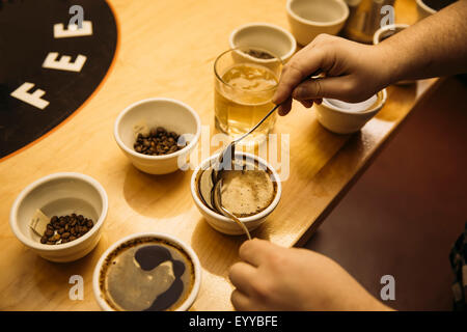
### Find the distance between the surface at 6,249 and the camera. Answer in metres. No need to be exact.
About 0.52 metres

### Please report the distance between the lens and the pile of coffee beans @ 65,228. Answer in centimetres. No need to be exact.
About 51 centimetres

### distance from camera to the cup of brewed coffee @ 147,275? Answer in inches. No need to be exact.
About 19 inches

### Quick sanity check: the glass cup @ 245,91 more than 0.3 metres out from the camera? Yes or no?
Yes

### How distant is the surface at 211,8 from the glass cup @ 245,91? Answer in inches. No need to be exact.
About 11 inches

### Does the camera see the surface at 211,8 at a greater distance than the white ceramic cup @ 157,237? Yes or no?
Yes

